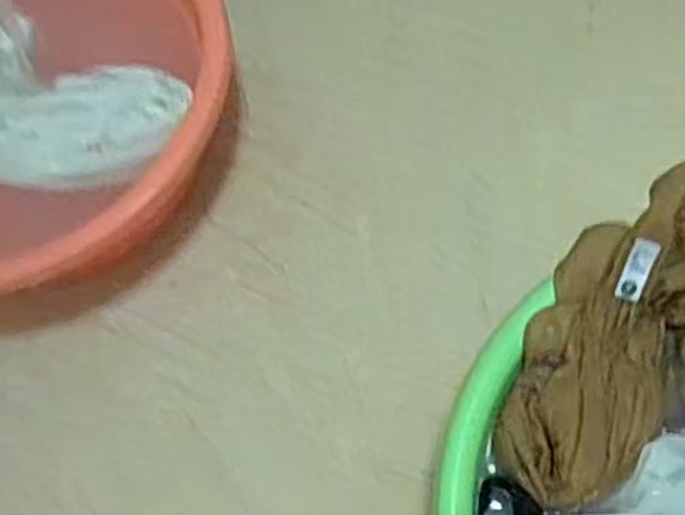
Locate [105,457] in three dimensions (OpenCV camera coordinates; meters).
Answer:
(-0.176, 0.151, 0.689)

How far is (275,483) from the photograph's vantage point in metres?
0.66

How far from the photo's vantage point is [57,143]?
26.74 inches

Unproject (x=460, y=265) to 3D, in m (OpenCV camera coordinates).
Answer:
(0.099, 0.007, 0.717)

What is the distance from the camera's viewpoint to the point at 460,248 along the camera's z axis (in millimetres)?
723

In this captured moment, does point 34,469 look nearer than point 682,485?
No

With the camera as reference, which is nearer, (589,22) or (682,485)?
(682,485)

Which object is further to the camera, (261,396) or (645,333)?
(261,396)

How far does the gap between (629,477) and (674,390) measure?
0.06m

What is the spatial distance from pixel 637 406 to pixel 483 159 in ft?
0.97

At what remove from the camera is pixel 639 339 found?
53.0 centimetres

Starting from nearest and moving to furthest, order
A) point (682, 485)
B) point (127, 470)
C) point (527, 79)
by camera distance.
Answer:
1. point (682, 485)
2. point (127, 470)
3. point (527, 79)

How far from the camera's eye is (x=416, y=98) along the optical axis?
0.78 m

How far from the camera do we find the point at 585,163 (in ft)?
2.40

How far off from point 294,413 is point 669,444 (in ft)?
0.94

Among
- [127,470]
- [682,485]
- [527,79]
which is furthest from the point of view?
[527,79]

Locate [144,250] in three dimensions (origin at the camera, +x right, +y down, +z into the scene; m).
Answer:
(-0.157, -0.006, 0.732)

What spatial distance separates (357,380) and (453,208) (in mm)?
168

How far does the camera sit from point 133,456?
2.234ft

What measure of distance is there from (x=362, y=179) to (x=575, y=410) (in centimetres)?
31.3

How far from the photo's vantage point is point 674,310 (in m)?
0.53

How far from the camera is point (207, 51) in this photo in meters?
0.66

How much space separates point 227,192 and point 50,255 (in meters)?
0.17
